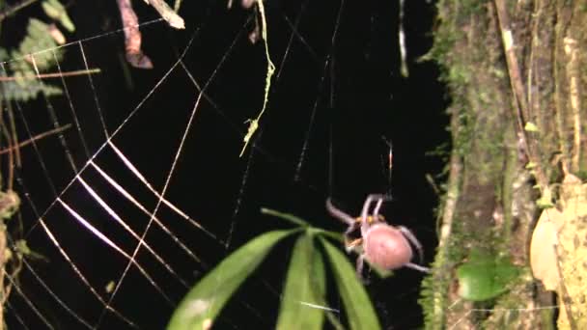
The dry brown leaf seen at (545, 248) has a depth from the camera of 26.9cm.
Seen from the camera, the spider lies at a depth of 28.1cm.
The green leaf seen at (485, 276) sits 27.2cm from the camera.
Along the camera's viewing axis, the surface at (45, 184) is 32.3cm out.
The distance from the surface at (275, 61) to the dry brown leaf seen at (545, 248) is 10.5cm.
